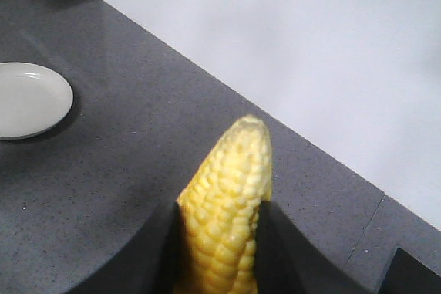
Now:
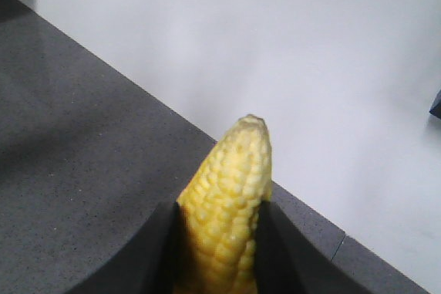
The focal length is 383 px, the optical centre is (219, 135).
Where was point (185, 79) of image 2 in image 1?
[241, 57]
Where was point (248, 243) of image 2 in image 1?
moved
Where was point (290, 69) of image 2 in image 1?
[342, 44]
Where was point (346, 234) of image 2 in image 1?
[385, 194]
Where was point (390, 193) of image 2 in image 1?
[428, 153]
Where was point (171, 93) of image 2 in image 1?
[226, 71]
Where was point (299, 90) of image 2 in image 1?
[349, 63]
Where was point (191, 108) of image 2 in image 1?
[244, 84]
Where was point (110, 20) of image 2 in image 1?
[174, 5]
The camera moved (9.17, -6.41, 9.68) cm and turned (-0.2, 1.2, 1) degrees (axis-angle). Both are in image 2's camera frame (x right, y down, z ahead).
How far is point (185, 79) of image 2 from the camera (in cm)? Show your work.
Same point in image 1: (241, 57)
Lens distortion: small
With the camera's turn undone = (241, 57) rotated by (0.2, -1.2, -1) degrees = (232, 55)
Shift in x = 232 − 185 = 47 px
Pixels from centre = 232 − 219 = 13 px
Depth = (focal length × move right − pixels from centre × move ahead) / shift = (383 × 9.17 − 13 × 9.68) / 47 = (3512.11 − 125.84) / 47 = 3386.27 / 47 = 72.0 cm
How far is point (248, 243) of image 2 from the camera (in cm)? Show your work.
Same point in image 1: it moved, so can't triangulate
Depth by eye ≈ 11.0 cm
